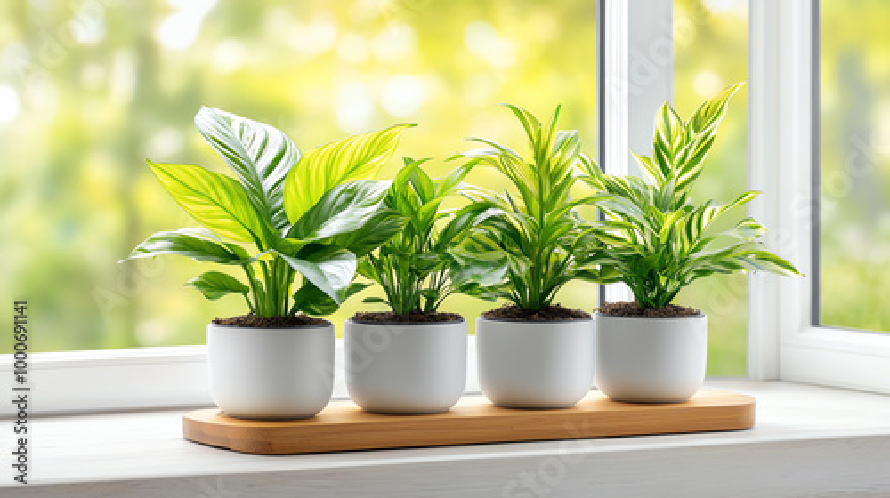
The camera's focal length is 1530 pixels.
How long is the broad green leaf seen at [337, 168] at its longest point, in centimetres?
11.9 centimetres end to end.
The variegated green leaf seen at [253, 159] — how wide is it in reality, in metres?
It's about 0.049 metres across.
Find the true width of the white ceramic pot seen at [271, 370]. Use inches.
I'd say 3.8 inches.
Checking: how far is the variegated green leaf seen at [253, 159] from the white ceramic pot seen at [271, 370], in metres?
Looks like 0.173 metres.
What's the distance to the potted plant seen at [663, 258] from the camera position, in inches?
It's 51.1 inches away.
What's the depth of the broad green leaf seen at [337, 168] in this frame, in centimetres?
124.0 centimetres or so.
